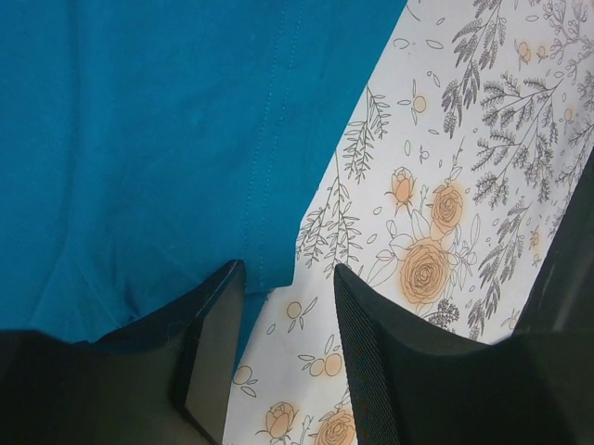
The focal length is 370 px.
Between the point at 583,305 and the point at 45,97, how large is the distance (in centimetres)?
39.7

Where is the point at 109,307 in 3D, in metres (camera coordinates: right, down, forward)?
(-0.065, 0.030, 0.131)

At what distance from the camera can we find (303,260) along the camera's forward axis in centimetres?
18.0

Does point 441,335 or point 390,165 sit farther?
point 390,165

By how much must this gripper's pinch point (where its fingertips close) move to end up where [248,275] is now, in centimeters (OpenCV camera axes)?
(-1.6, 0.3, 0.3)

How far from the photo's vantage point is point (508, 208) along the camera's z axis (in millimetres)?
247

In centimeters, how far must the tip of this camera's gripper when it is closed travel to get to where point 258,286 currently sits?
1.5

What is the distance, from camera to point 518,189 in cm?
25.0

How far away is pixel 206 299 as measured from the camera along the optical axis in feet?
0.327

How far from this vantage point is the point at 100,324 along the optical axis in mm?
131

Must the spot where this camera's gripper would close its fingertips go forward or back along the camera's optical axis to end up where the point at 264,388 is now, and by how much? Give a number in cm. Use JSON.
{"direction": "forward", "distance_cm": 2.9}

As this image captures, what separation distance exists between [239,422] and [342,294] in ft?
0.337

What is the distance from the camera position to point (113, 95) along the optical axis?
12.9 cm

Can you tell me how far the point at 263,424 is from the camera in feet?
0.592

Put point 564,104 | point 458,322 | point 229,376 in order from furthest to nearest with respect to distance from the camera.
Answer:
point 564,104, point 458,322, point 229,376

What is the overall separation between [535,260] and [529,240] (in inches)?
0.76

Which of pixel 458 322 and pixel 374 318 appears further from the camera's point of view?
pixel 458 322

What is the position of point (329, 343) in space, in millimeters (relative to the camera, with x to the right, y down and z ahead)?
(21, 62, 193)

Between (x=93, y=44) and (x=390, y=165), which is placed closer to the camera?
(x=93, y=44)

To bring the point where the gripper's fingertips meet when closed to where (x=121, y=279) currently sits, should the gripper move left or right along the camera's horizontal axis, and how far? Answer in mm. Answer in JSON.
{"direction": "left", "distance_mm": 60}

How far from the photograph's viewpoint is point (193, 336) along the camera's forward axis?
0.254 ft

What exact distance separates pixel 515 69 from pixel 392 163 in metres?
0.120

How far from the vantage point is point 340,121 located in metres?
0.171

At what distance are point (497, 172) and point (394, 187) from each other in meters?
0.088

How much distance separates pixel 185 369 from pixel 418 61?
19.7 centimetres

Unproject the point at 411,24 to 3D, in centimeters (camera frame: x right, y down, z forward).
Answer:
(6.6, -10.8, 19.4)

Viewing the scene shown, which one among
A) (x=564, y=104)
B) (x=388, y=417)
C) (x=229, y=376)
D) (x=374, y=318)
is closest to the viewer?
(x=388, y=417)
